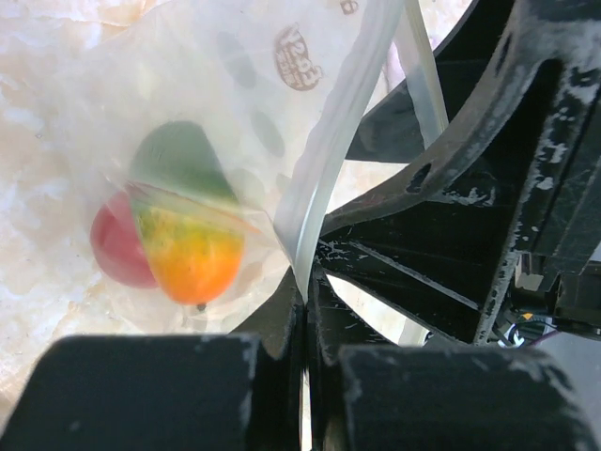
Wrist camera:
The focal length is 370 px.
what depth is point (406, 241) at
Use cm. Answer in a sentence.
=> The depth of point (406, 241) is 12.0 cm.
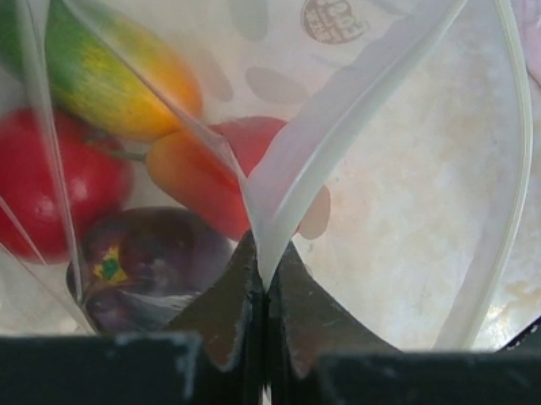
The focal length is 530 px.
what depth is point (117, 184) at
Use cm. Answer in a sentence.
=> The depth of point (117, 184) is 25.9 cm.
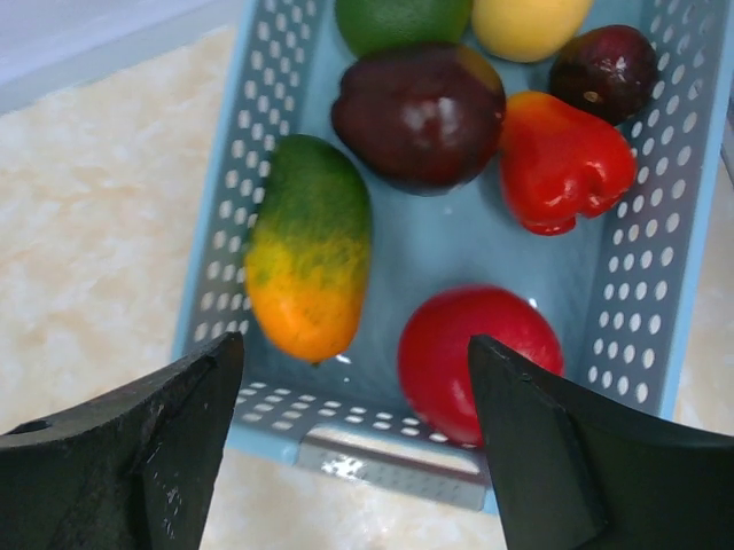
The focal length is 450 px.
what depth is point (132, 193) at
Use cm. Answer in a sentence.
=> The depth of point (132, 193) is 29.4 cm.
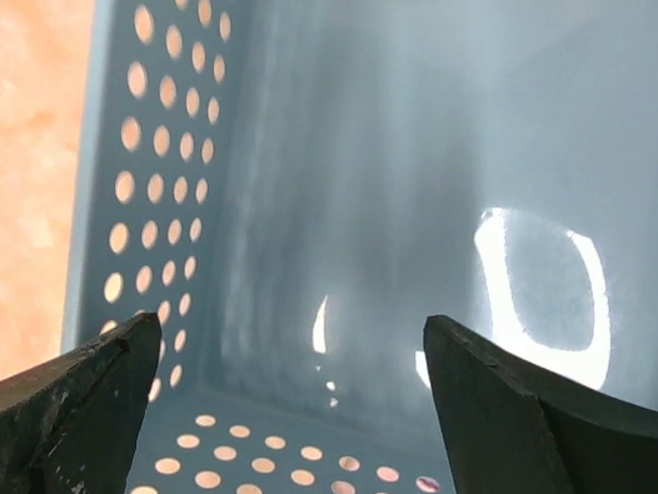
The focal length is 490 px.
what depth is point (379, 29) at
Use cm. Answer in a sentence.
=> The depth of point (379, 29) is 18.7 cm.
